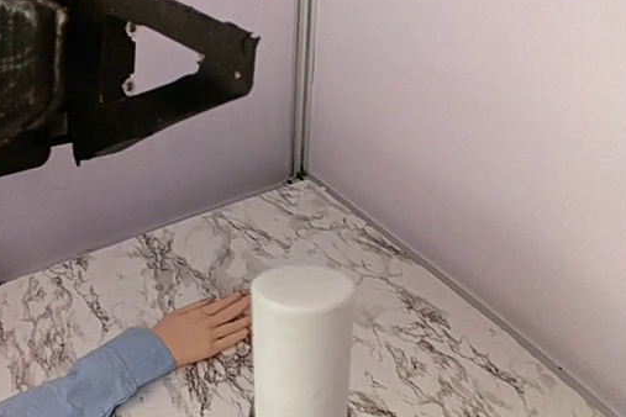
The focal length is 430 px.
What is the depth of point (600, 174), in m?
0.408
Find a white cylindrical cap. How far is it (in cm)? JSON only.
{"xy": [301, 304], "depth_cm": 6.4}
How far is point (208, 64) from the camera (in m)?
0.103
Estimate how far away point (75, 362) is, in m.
0.445
